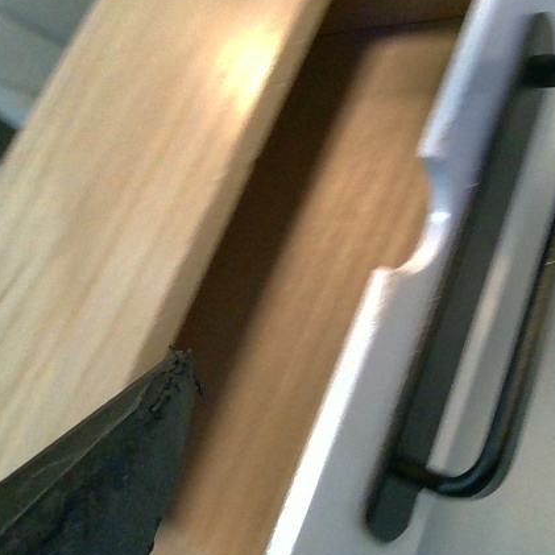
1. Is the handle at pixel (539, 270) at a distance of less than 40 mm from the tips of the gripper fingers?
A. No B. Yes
A.
